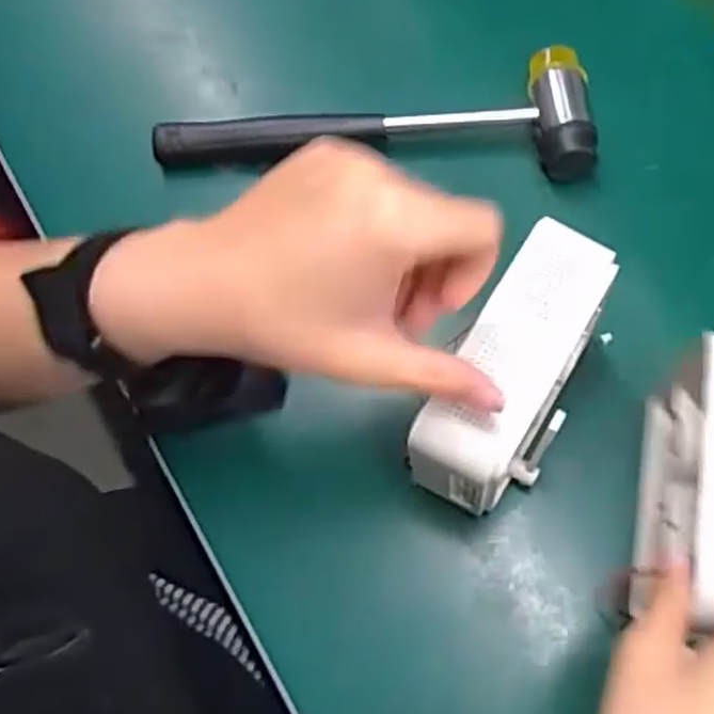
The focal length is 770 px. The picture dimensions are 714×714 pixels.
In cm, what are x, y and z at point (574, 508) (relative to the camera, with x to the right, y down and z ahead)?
(12.4, 8.5, 41.5)

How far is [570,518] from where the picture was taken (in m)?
0.415

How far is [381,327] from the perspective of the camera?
280mm

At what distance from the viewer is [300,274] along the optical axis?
27.6 cm

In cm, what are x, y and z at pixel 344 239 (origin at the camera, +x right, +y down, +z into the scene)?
(-0.1, -3.9, 26.6)

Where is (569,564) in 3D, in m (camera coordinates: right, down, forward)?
(0.119, 0.115, 0.408)

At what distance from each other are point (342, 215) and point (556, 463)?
225 millimetres

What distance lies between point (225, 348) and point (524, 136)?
0.257 metres

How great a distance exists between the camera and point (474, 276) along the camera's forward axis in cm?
28.9

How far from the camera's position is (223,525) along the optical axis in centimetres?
43.6

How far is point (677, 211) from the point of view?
44.5 cm

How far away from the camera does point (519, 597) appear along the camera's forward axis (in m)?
0.409

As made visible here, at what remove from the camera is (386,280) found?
27.1cm

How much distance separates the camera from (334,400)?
17.72 inches

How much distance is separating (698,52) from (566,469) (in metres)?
0.308
